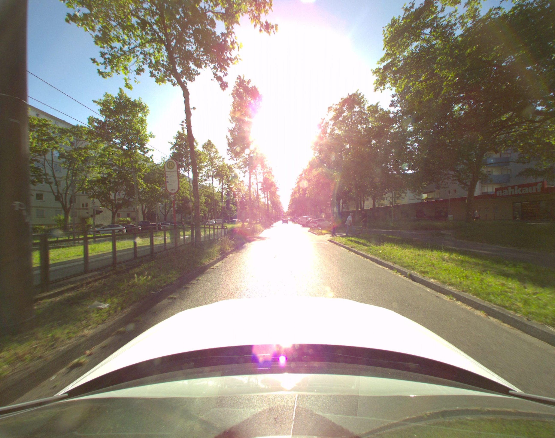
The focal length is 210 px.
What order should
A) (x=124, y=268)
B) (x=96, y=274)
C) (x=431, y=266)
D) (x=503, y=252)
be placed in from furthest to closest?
(x=503, y=252)
(x=431, y=266)
(x=124, y=268)
(x=96, y=274)

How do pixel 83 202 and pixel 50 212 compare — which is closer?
pixel 50 212

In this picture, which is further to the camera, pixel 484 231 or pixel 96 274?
pixel 484 231

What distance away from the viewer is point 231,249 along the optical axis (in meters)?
9.56

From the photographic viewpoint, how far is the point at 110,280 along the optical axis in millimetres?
4307

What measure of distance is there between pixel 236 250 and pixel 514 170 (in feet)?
164

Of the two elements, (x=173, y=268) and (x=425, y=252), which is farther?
(x=425, y=252)

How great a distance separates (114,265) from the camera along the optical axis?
495 centimetres

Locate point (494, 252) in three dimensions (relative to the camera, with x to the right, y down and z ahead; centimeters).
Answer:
(722, 117, 703)

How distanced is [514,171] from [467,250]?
44.4 meters

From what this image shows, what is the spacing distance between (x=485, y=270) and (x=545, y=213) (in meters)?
33.1

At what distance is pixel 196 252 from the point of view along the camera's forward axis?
7433mm

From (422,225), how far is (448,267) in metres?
15.5

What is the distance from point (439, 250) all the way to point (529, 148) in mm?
23698

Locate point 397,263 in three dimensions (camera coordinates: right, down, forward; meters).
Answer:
(3.44, 1.33, 6.14)

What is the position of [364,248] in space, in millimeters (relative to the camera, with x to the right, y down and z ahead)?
(3605, 1302, 8960)

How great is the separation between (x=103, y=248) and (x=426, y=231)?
21150mm

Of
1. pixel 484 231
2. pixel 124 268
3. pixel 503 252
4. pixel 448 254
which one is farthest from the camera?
pixel 484 231

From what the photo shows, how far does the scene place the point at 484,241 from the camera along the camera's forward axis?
9.64 meters

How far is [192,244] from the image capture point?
8411 millimetres

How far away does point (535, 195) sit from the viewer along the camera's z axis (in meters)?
25.3

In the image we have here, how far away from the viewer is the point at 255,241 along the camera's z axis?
14041 mm

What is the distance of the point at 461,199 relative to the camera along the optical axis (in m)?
33.1
